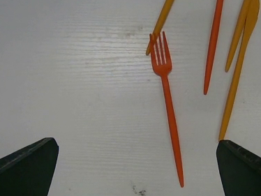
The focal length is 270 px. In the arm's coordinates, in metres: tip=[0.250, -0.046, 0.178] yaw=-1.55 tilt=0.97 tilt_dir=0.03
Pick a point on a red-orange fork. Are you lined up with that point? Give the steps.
Red-orange fork: at (168, 106)
Going straight down, the gripper lands at: (143, 141)
Offset right in the image ≈ 0.028 m
Offset up in the image ≈ 0.040 m
Image right, in the arm's axes = (cos(yaw), sin(yaw)) = (cos(-1.55), sin(-1.55)) = (0.021, -1.000)
Image up, in the arm's axes = (-sin(yaw), cos(yaw)) = (1.000, 0.021)
Move = offset right · image right + offset up · image up = 0.028 · (0.021, -1.000) + 0.040 · (1.000, 0.021) = (0.041, -0.027) m
Goal = tip + move = (0.250, -0.046) + (0.041, -0.027) = (0.291, -0.073) m
Length of the move = √(0.041² + (-0.027)²) = 0.049 m
Lined up (within 0.02 m)? 0.049 ≥ 0.02, so no
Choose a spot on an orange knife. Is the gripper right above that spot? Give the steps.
Orange knife: at (237, 75)
Going straight down, the gripper lands at: (143, 141)
Offset right in the image ≈ 0.107 m
Offset up in the image ≈ 0.076 m
Image right, in the arm's axes = (cos(yaw), sin(yaw)) = (cos(-1.55), sin(-1.55)) = (0.021, -1.000)
Image up, in the arm's axes = (-sin(yaw), cos(yaw)) = (1.000, 0.021)
Move = offset right · image right + offset up · image up = 0.107 · (0.021, -1.000) + 0.076 · (1.000, 0.021) = (0.078, -0.105) m
Goal = tip + move = (0.250, -0.046) + (0.078, -0.105) = (0.328, -0.151) m
Length of the move = √(0.078² + (-0.105)²) = 0.131 m
Lined up (within 0.02 m)? 0.131 ≥ 0.02, so no
